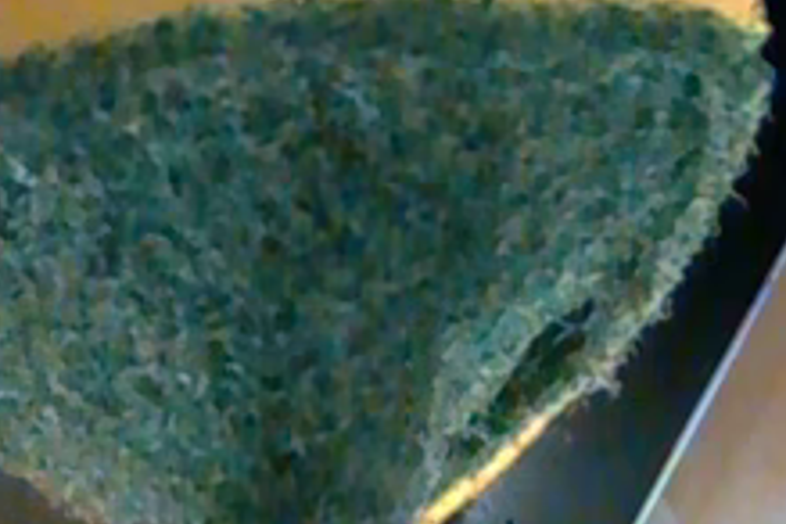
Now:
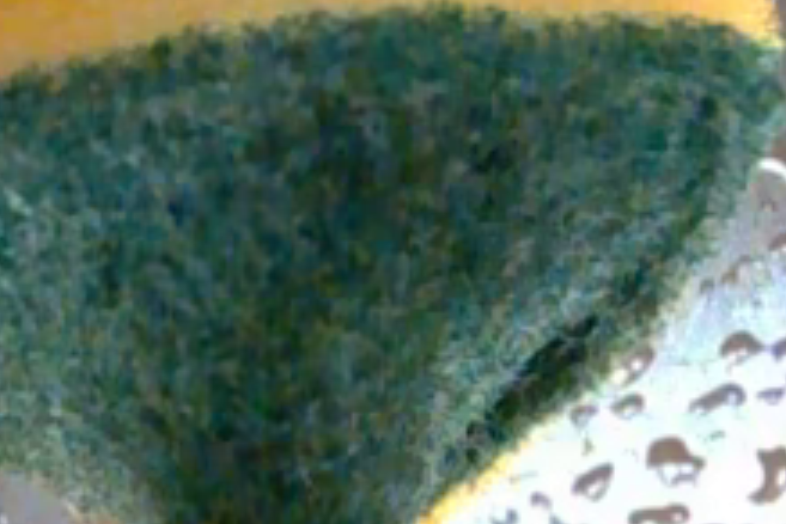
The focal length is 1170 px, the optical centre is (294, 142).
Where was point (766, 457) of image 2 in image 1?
out of view
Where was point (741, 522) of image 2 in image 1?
out of view
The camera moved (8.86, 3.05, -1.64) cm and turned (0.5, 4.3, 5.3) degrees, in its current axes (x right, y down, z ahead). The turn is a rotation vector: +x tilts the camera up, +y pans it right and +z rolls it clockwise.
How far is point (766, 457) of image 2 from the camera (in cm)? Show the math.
Match in image 1: out of view, so can't triangulate
Estimated depth: about 20.9 cm
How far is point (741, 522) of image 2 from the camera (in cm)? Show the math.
Match in image 1: out of view, so can't triangulate
Estimated depth: about 21.3 cm
